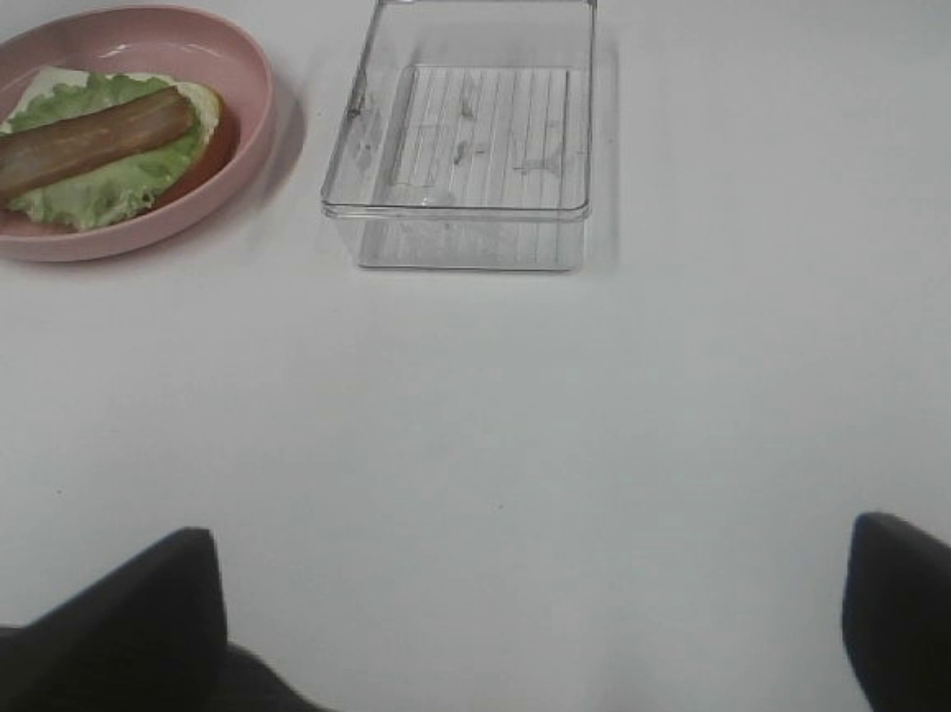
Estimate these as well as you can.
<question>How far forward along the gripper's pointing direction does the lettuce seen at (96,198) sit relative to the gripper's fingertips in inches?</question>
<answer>For the fingertips to be even with the lettuce seen at (96,198), the arm must advance 13.6 in.</answer>
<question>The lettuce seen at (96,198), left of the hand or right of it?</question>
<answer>Compared with the jaws, the lettuce seen at (96,198) is off to the left.</answer>
